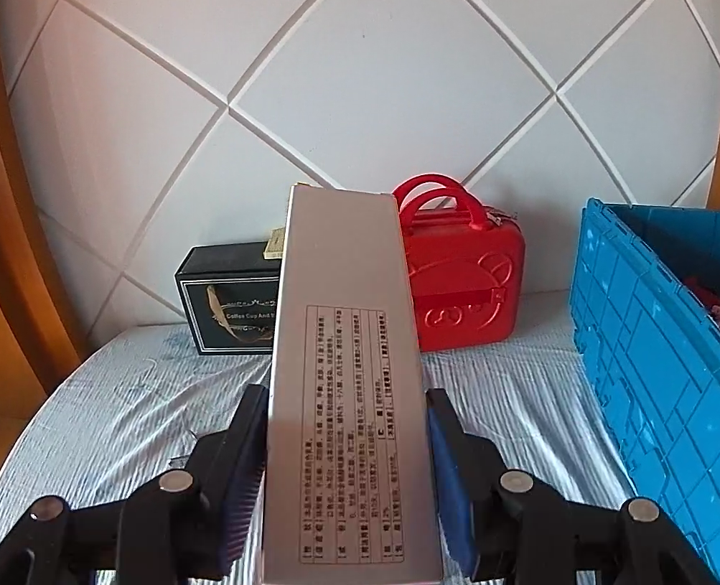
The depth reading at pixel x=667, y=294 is 39.9 cm.
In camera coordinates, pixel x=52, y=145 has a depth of 67.3 cm.
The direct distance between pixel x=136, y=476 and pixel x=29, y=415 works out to 55.6 cm.
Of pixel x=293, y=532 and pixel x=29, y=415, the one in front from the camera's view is pixel x=293, y=532.
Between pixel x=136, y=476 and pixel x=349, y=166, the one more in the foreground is pixel x=136, y=476.
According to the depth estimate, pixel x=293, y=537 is 7.8 cm from the camera.
